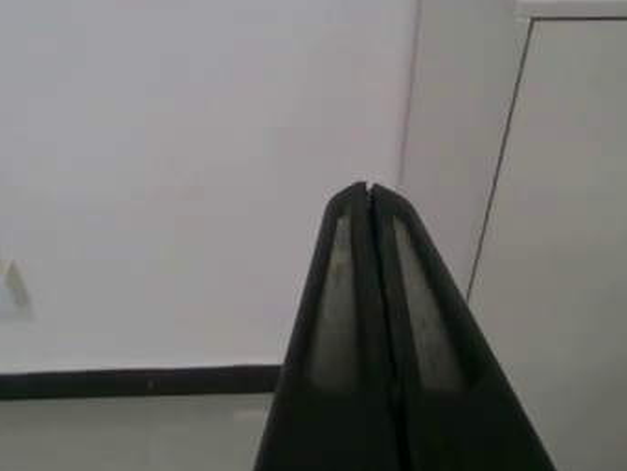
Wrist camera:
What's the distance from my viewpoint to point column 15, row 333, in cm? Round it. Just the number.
87
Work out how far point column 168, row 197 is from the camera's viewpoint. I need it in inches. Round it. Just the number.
29
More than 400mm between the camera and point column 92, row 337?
Yep
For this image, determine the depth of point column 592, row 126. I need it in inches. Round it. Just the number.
15
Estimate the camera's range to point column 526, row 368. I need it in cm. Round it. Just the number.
54
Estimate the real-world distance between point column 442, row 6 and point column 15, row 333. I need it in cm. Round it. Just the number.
73
